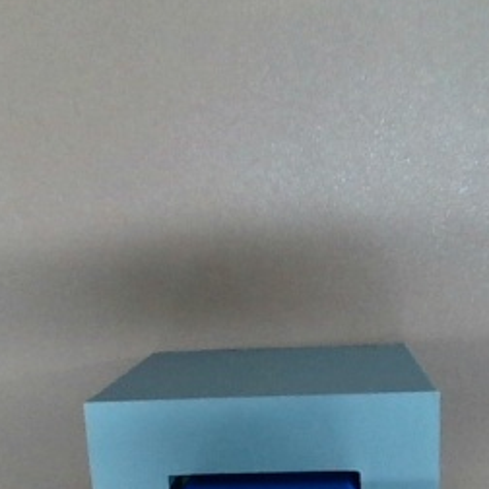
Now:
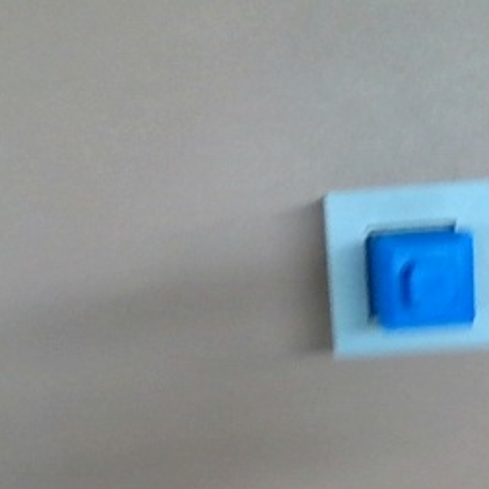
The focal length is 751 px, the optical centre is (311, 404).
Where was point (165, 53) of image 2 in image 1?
out of view
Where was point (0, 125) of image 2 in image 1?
out of view
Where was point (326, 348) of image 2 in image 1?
out of view
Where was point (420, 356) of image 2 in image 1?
out of view
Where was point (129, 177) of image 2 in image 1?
out of view
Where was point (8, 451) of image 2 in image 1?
out of view
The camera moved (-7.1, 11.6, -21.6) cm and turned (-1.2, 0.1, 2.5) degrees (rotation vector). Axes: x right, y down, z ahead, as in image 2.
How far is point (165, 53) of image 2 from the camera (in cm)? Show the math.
Match in image 1: out of view, so can't triangulate
Depth ≈ 46.3 cm
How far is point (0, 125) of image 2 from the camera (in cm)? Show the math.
Match in image 1: out of view, so can't triangulate
Depth ≈ 47.2 cm
